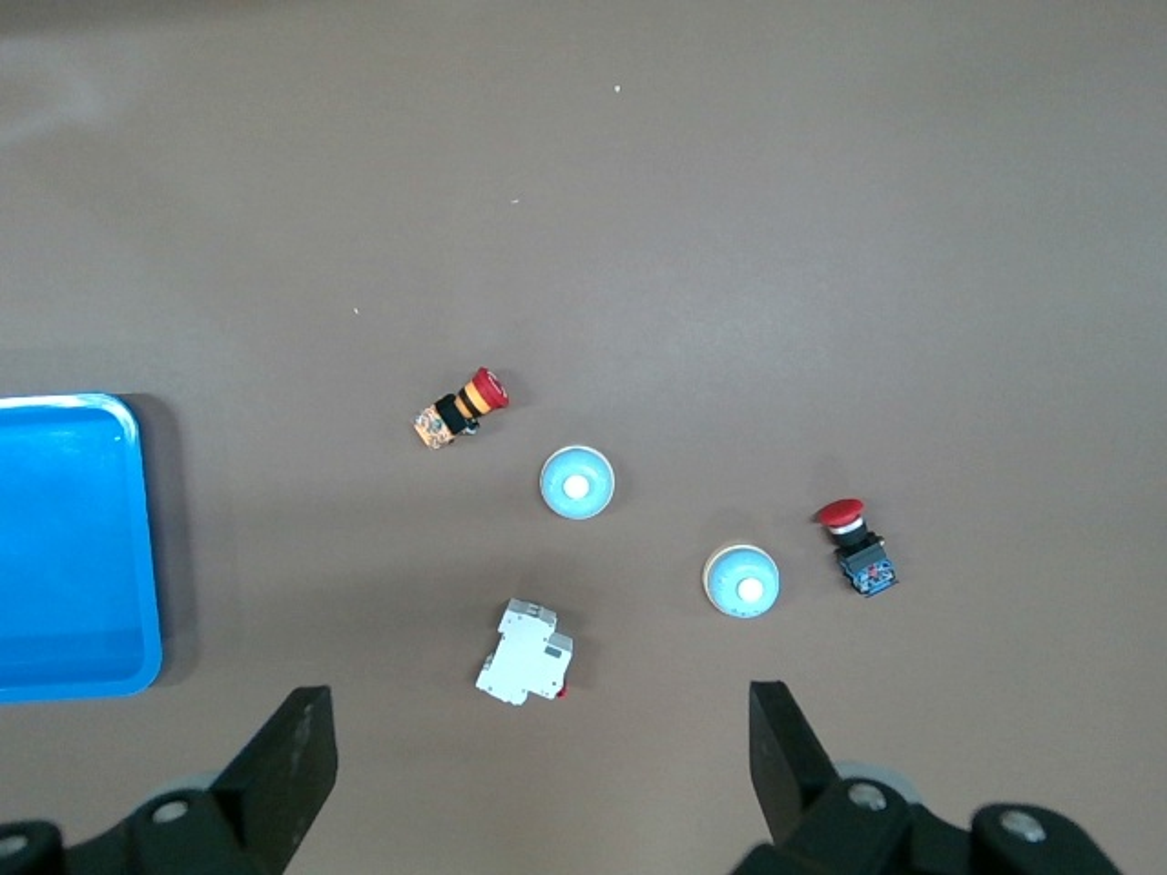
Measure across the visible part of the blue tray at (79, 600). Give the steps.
Actual size ≈ 26.2 cm
Edges: (81, 394), (81, 697)
Size in the image = 697 - 394 = 303 px
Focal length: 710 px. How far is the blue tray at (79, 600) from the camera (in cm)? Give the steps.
Distance from the camera = focal length * actual size / size in the image = 710 * 26.2 / 303 = 61.4 cm
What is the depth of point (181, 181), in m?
0.606
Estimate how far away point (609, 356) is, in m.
0.610
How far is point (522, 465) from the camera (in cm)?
61.8
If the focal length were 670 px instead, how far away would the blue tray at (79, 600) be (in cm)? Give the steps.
Distance from the camera = focal length * actual size / size in the image = 670 * 26.2 / 303 = 57.9 cm
